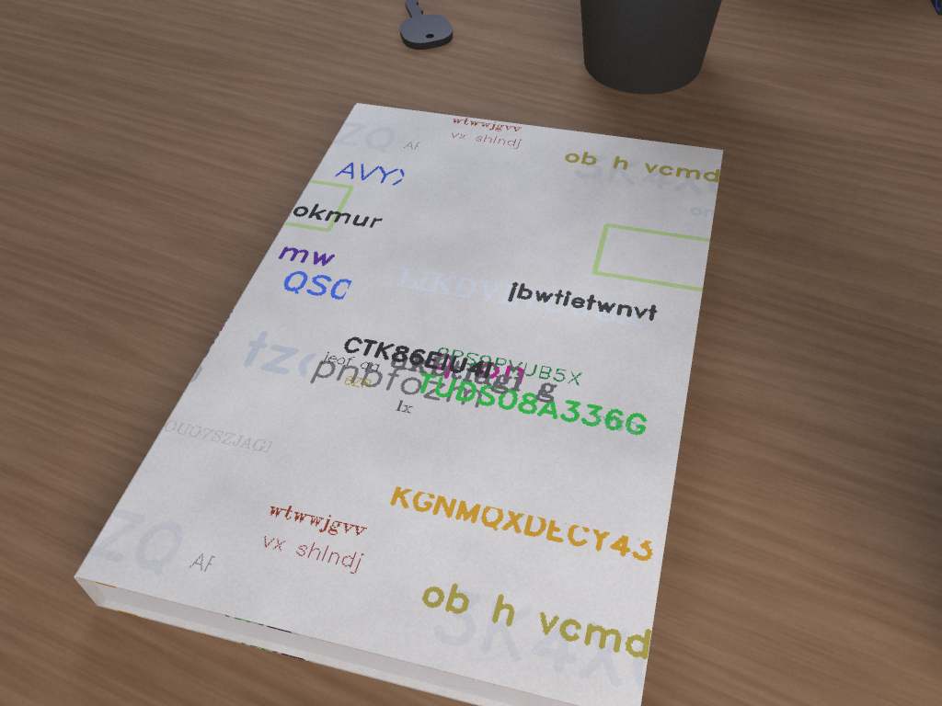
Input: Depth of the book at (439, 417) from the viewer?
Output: 26.8cm
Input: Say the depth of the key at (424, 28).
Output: 43.8cm
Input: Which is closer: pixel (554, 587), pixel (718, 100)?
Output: pixel (554, 587)
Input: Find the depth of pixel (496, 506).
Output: 24.8cm
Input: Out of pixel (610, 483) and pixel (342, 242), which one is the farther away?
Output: pixel (342, 242)
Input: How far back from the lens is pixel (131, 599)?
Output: 24.8cm
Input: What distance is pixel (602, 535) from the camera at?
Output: 24.1cm
